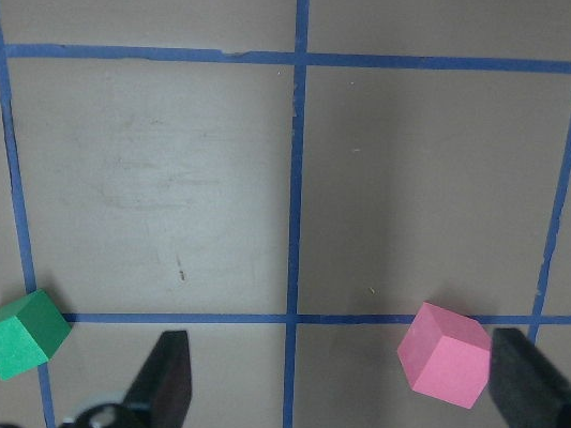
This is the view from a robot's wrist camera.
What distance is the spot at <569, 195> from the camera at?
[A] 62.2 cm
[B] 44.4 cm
B
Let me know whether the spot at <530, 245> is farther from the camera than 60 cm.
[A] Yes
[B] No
B
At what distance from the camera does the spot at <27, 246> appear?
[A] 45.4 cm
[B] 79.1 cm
A
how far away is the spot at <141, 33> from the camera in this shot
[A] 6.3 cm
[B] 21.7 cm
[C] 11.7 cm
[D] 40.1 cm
D
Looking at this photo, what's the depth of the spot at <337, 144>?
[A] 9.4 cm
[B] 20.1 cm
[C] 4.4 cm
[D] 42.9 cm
D
